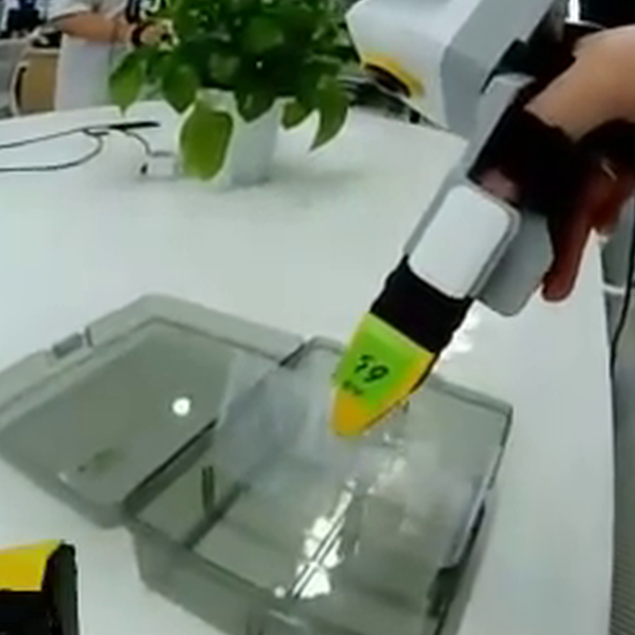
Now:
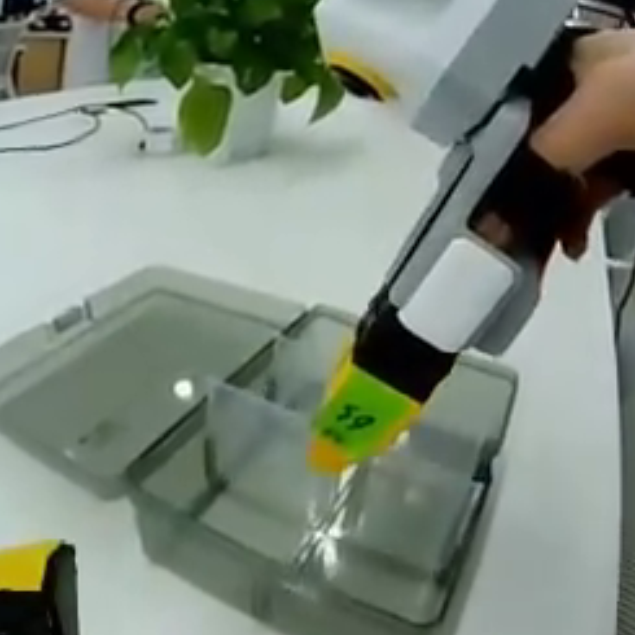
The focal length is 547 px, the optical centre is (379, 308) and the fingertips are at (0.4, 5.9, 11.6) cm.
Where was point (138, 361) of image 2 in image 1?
[137, 390]
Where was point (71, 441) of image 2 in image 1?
[70, 469]
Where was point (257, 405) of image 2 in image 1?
[256, 433]
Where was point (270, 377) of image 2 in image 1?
[266, 410]
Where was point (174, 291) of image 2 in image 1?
[173, 320]
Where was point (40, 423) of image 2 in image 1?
[39, 450]
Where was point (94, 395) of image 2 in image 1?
[94, 422]
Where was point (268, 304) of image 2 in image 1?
[265, 335]
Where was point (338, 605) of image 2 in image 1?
out of view
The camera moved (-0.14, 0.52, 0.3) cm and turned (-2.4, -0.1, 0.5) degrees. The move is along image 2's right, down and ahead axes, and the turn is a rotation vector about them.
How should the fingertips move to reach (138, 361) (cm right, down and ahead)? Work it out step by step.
In image 1: (137, 390)
Lens distortion: too large to triangulate
Depth ≈ 25.9 cm
Right of the camera ≈ -12.2 cm
Down from the camera ≈ 2.7 cm
Offset = (right, down, depth) - fingertips = (-12.2, 2.7, 25.9) - (0.4, 5.9, 11.6) = (-12.6, -3.2, 14.3) cm
Between the fingers? no
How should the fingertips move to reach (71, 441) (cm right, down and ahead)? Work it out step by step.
In image 1: (70, 469)
Lens distortion: too large to triangulate
Depth ≈ 19.4 cm
Right of the camera ≈ -12.6 cm
Down from the camera ≈ 5.5 cm
Offset = (right, down, depth) - fingertips = (-12.6, 5.5, 19.4) - (0.4, 5.9, 11.6) = (-13.0, -0.4, 7.8) cm
Between the fingers? no
